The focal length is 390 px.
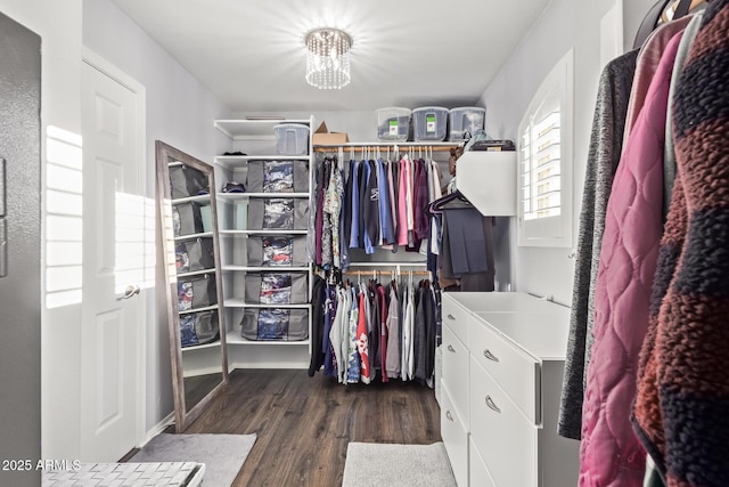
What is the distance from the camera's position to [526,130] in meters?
2.18

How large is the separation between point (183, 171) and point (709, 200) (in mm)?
2997

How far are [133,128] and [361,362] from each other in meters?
2.29

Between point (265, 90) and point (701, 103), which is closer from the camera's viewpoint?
point (701, 103)

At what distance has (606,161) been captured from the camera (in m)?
0.59

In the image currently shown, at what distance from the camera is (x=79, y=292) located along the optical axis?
943 mm

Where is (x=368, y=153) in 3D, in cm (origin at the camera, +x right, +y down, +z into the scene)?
(4, -82, 352)

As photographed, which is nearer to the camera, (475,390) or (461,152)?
(475,390)

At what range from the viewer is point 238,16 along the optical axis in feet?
7.14

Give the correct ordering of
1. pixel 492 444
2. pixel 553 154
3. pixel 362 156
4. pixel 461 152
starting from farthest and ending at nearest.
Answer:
1. pixel 362 156
2. pixel 461 152
3. pixel 553 154
4. pixel 492 444

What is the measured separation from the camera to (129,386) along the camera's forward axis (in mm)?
2240

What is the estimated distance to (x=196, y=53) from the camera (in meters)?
2.63

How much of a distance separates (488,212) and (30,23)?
2.16m

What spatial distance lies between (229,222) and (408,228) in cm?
175

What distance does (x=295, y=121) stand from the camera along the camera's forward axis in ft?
11.0

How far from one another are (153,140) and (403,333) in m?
2.26

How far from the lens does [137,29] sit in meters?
2.29

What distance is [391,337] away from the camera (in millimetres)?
3125

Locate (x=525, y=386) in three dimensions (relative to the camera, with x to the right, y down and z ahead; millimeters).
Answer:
(447, 395, 1069)

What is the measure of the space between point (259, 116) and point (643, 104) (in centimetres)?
358

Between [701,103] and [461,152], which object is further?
[461,152]

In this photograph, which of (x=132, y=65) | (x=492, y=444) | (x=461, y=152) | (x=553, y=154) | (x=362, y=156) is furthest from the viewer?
(x=362, y=156)

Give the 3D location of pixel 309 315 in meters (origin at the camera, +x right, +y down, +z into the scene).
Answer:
(-0.48, 0.62, 3.36)
